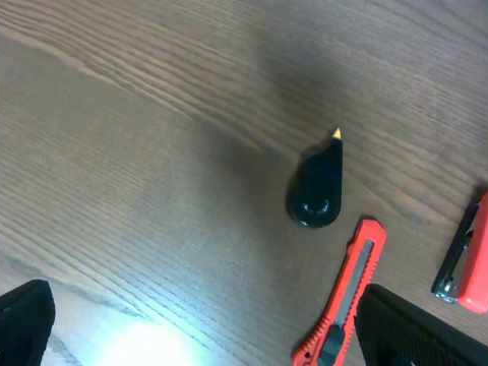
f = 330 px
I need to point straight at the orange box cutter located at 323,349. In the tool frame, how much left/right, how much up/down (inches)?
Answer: right: 4.0 inches, down: 6.7 inches
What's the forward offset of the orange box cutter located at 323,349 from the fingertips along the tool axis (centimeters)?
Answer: roughly 11.4 centimeters
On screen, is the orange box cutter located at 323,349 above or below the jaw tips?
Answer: below
